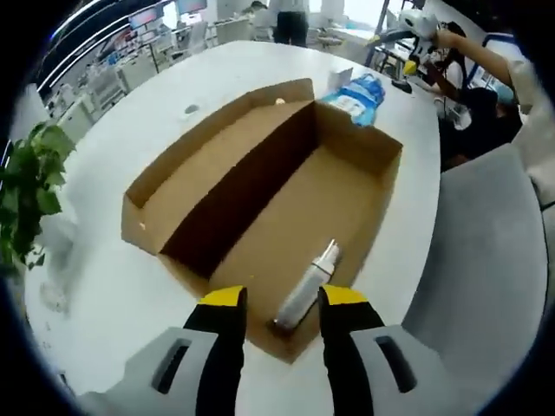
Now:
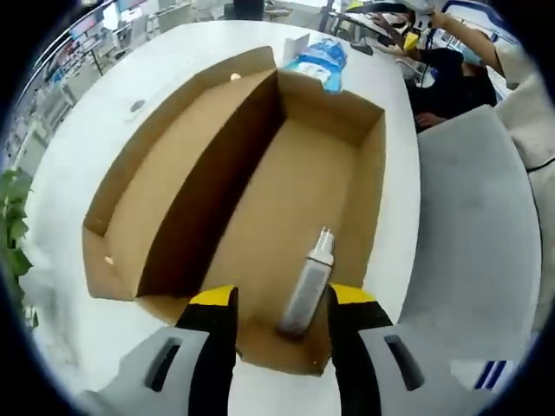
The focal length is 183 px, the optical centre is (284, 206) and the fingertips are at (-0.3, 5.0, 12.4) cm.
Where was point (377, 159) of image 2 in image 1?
[388, 187]
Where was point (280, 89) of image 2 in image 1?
[316, 118]
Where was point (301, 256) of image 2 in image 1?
[308, 263]
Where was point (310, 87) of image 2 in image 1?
[341, 120]
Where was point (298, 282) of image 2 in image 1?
[299, 284]
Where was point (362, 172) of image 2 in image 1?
[375, 198]
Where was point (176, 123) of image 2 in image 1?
[224, 132]
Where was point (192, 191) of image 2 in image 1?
[222, 193]
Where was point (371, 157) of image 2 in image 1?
[385, 185]
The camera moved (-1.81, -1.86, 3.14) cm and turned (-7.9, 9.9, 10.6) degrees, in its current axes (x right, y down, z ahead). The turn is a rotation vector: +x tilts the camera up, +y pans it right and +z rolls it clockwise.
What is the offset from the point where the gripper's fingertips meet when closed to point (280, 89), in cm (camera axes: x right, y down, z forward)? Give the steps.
Same point in image 1: (316, 118)
Lens distortion: too large to triangulate
Depth ~ 21.7 cm
Right of the camera ~ -0.5 cm
Down from the camera ~ -16.1 cm
From the fingertips = (right, down, depth) - fingertips = (-0.5, -16.1, 21.7) - (-0.3, 5.0, 12.4) = (-0.2, -21.1, 9.3) cm
Would the fingertips close on that exact spot? no
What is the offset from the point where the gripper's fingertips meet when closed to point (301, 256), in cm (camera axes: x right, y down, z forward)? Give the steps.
Same point in image 1: (308, 263)
Lens distortion: small
Corrected for the turn = (308, 263) rotated by (7.9, -9.9, -10.6) degrees = (283, 234)
Disparity in y = 234 - 256 = -22 px
Pixels from centre = 234 - 206 = 28 px
Depth = (focal length * move down - pixels from centre * move ahead) / disparity = (183 * (-1.86) - 28 * 3.14) / (-22) = (-340.38 - 87.92) / (-22) = -428.3 / (-22) = 19.5 cm
Right of the camera ~ 1.9 cm
Down from the camera ~ 5.5 cm
From the fingertips = (right, down, depth) - fingertips = (1.9, 5.5, 19.5) - (-0.3, 5.0, 12.4) = (2.2, 0.5, 7.1) cm
Would the fingertips close on that exact spot? no
